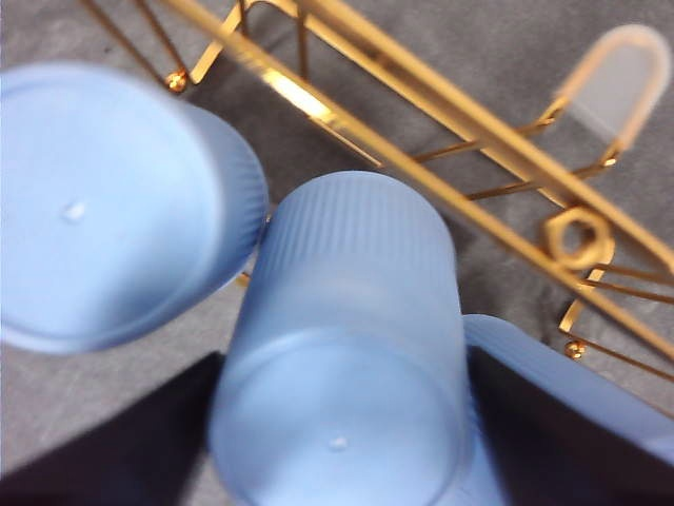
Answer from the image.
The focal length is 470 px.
Give me the range from the camera to the surface at (231, 311). Give it in centimetres. Round it. Return JSON.

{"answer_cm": 24}

The surface at (176, 433) from the surface at (349, 469), distance? Give it in centimetres. Round it. Return JSON.

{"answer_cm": 4}

The surface at (150, 174) is how far from the camera? Give it in centimetres. Round it. Return JSON.

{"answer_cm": 9}

Where along the depth axis is the surface at (176, 433), counting from the camera? Give it in centimetres. Round it. Return JSON.

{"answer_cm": 10}

The surface at (349, 469) or the surface at (350, 30): which one is farther away from the camera? Return JSON.

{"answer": "surface at (350, 30)"}

